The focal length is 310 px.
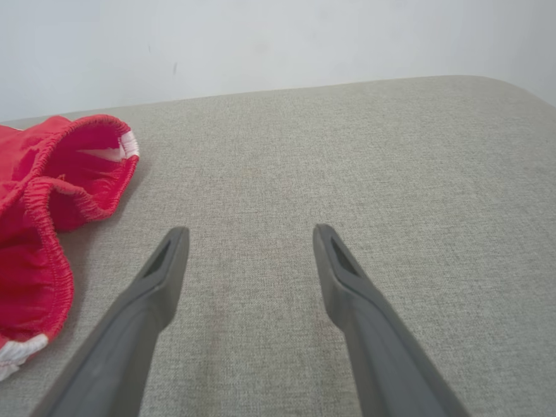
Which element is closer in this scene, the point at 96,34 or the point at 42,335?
the point at 42,335

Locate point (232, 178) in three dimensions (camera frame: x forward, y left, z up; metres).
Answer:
(0.233, 0.034, 0.023)

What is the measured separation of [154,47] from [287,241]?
0.475m

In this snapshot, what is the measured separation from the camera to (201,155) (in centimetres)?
26.0

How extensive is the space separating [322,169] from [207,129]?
0.129m

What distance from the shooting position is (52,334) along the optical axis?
13.6 centimetres

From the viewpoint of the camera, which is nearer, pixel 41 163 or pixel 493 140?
pixel 41 163

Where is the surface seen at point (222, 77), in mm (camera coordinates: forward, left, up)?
(539, 95, 226)

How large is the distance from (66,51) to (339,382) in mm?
624

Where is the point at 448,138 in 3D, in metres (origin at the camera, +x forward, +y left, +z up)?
(0.269, -0.144, 0.059)

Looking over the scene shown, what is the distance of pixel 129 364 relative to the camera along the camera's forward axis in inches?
2.45

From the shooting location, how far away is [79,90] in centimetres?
53.4

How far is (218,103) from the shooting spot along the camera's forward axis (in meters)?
0.366

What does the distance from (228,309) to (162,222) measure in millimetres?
80

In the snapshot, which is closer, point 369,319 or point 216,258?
point 369,319

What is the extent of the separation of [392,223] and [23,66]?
2.110ft

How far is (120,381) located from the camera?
5.8cm

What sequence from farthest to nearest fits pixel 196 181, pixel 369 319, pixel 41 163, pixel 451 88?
1. pixel 451 88
2. pixel 196 181
3. pixel 41 163
4. pixel 369 319

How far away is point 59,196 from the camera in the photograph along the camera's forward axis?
7.17 inches

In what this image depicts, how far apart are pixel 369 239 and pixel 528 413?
103 mm

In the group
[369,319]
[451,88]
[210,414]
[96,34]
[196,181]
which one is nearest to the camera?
[369,319]

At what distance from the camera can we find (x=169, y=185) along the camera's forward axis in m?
0.229

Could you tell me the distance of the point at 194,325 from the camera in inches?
5.87
